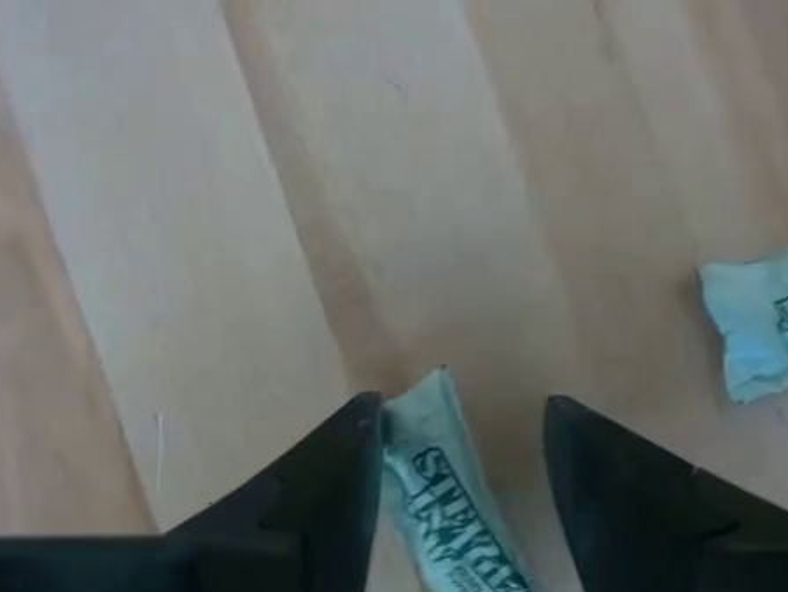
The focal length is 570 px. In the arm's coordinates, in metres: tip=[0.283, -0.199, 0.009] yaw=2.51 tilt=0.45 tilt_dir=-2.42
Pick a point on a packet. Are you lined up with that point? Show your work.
Packet: pixel (440, 500)
Spot straight below the gripper: (465, 419)
Gap right in the image ≈ -0.005 m
Gap up in the image ≈ -0.015 m
Image right, in the arm's axes = (cos(yaw), sin(yaw)) = (cos(2.51), sin(2.51)) = (-0.807, 0.590)
Image up, in the arm's axes = (-sin(yaw), cos(yaw)) = (-0.590, -0.807)
Move = gap right · image right + gap up · image up = -0.005 · (-0.807, 0.590) + (-0.015) · (-0.590, -0.807) = (0.013, 0.009) m
Goal = tip + move = (0.283, -0.199) + (0.013, 0.009) = (0.296, -0.190) m
Length of the move = √(0.013² + 0.009²) = 0.016 m
Lined up (within 0.02 m)? 0.016 < 0.02, so yes
